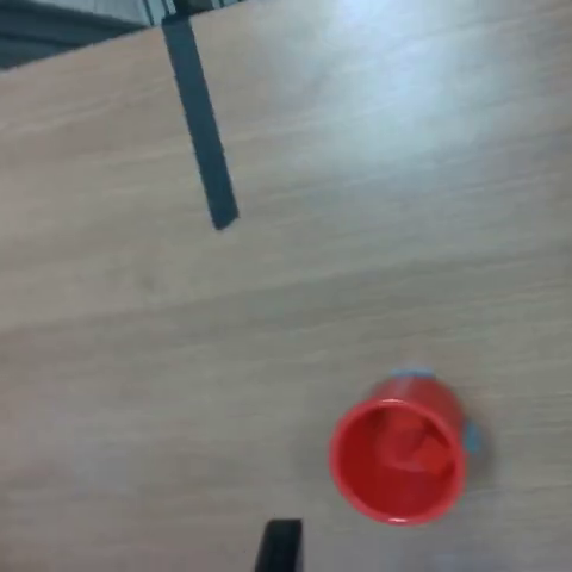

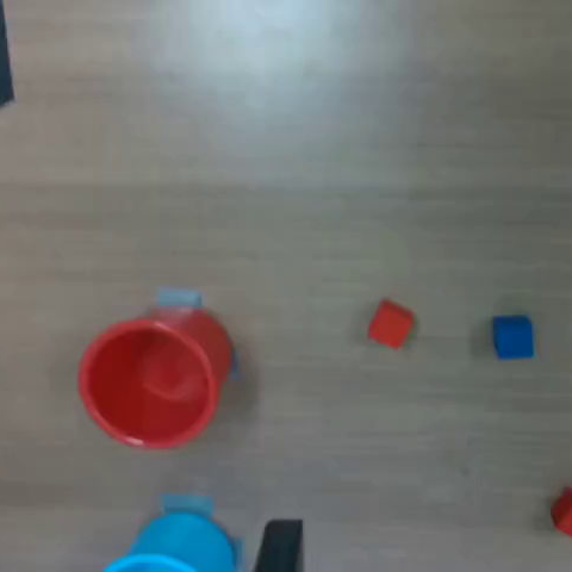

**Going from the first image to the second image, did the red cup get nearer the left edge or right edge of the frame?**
left edge

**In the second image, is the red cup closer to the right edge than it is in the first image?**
no

